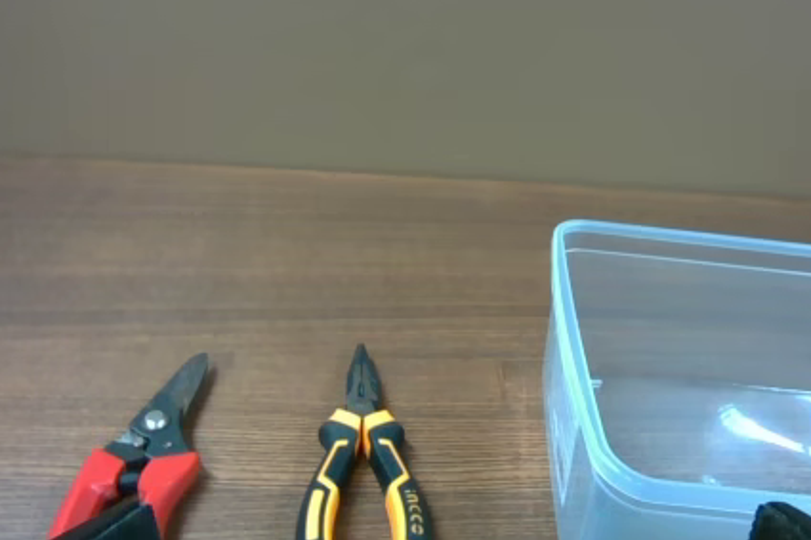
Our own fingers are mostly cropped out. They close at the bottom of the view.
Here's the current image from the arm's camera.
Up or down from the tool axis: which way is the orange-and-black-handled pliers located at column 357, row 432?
down
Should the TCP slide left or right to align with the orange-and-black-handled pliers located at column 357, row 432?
left
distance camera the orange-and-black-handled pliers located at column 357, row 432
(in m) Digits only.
0.305
